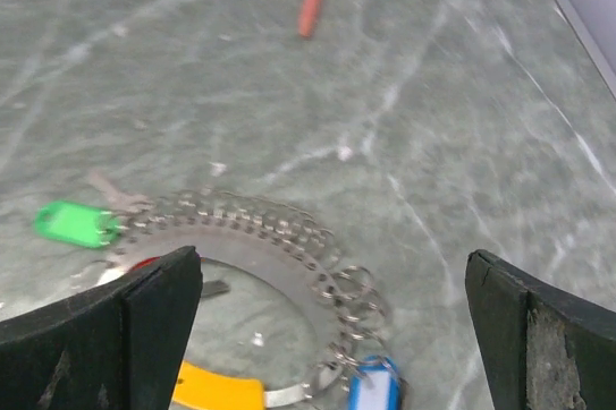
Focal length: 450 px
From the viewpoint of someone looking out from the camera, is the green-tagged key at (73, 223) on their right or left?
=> left
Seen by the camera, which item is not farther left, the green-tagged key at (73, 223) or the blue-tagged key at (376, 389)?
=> the blue-tagged key
